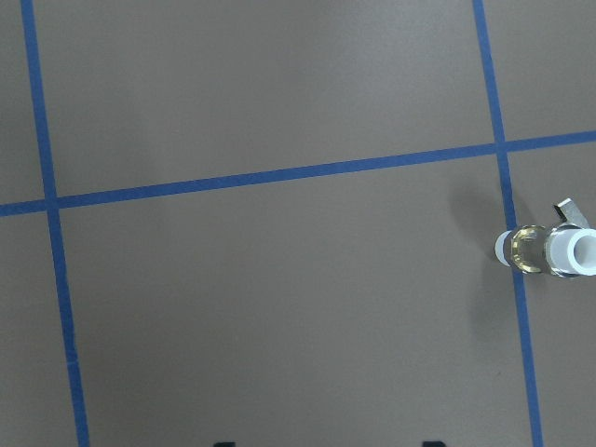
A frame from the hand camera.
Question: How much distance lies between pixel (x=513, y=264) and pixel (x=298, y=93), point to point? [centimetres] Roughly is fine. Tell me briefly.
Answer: ~24 centimetres

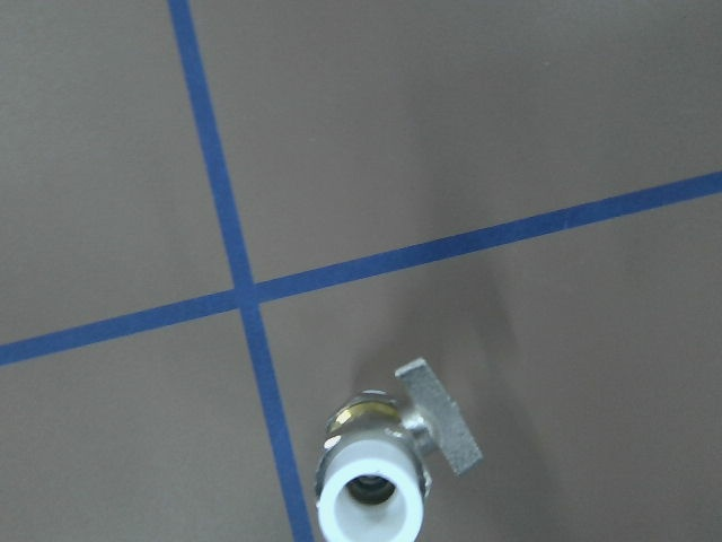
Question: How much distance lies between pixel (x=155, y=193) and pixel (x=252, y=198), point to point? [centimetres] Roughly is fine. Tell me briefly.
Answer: ~5 centimetres

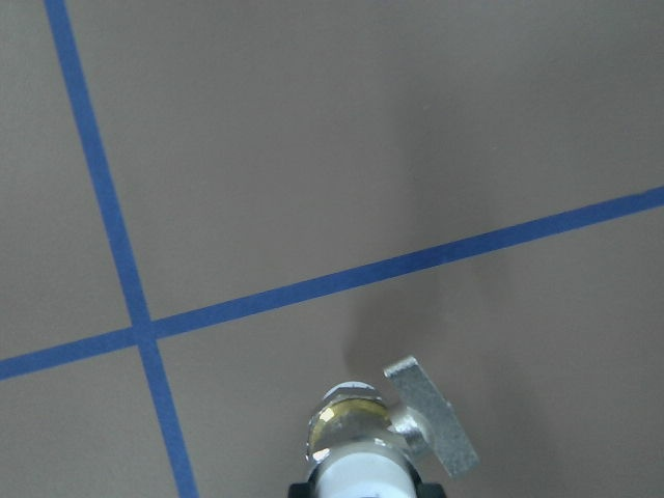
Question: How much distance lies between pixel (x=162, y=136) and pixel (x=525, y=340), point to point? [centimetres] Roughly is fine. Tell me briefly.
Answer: ~22 centimetres

